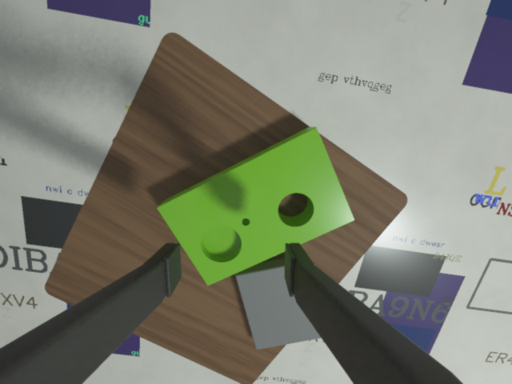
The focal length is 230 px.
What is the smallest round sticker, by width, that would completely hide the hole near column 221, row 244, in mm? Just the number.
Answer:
36
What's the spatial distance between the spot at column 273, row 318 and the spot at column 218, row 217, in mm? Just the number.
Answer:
124
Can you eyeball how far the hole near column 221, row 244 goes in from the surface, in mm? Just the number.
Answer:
9
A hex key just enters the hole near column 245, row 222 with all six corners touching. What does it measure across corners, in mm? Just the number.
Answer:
7
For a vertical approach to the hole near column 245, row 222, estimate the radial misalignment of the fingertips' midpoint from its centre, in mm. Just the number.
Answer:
7
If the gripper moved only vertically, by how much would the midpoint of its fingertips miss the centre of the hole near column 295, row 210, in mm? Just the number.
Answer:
50
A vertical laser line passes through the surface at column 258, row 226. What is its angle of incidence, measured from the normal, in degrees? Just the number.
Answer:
0
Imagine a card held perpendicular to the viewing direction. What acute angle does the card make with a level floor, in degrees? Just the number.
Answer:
16
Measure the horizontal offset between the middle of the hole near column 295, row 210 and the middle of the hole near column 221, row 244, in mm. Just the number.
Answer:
70
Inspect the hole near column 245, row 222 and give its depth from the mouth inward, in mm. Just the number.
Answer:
6
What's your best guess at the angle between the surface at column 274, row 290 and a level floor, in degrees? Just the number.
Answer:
0
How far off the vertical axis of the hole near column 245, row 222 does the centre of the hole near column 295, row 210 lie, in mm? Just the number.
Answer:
43
